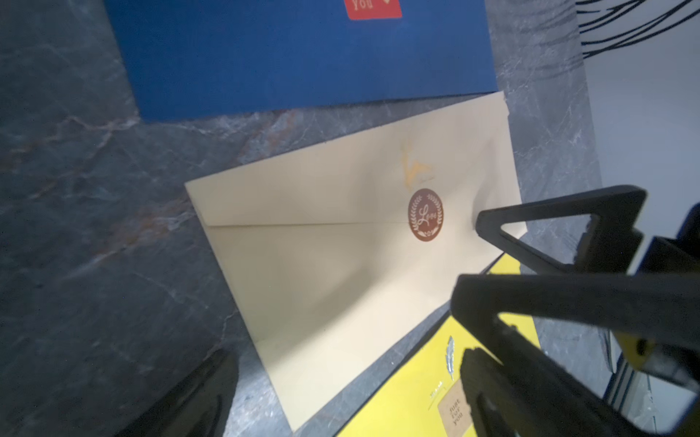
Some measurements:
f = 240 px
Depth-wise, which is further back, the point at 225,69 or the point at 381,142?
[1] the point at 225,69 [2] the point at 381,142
2

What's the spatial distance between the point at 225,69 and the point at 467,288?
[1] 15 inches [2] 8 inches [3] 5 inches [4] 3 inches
3

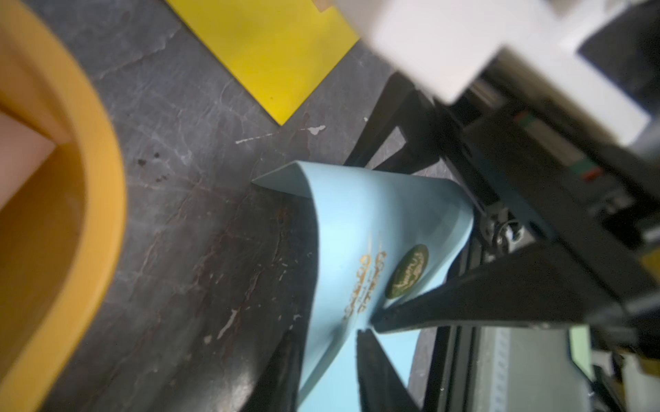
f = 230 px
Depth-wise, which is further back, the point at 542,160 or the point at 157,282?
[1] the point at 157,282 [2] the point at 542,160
1

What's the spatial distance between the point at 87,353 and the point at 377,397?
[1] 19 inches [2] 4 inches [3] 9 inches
2

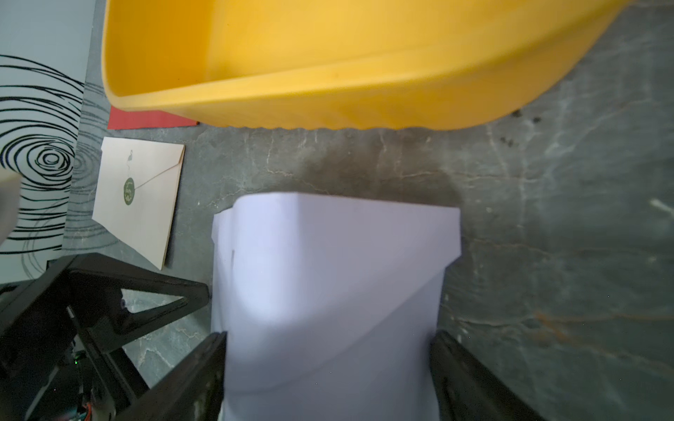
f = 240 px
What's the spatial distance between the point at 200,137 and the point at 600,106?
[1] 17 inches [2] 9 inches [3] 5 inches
2

